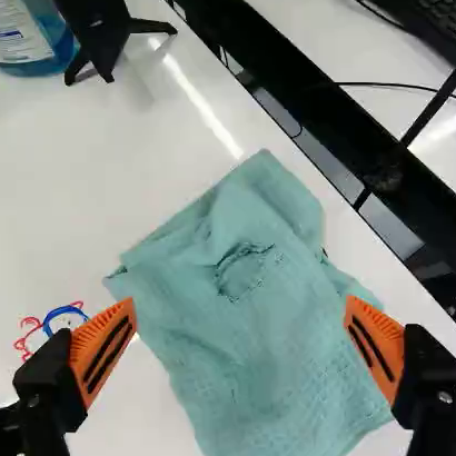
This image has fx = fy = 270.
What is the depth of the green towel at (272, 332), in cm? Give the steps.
Actual size ~ 18.1 cm
Edges: (173, 393), (356, 281)
Apparent size = sqrt((356 - 173)**2 + (393 - 281)**2) = 215 px
Distance from the camera = focal length * actual size / apparent size = 270 * 18.1 / 215 = 22.7 cm
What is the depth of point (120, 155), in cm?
29.7
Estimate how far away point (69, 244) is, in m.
0.27
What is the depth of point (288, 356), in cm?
20.6
